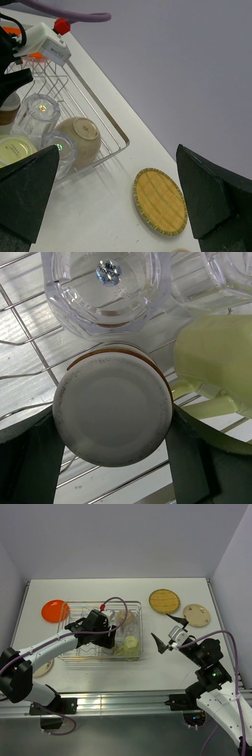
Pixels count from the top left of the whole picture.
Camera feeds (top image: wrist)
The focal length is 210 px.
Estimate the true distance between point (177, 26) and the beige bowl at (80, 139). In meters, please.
0.441 m
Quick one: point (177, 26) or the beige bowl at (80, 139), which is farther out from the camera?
Point (177, 26)
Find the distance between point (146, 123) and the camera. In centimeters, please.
75.2 cm
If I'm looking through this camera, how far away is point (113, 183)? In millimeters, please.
509 mm
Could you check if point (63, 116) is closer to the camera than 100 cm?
Yes
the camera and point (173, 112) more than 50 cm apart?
Yes
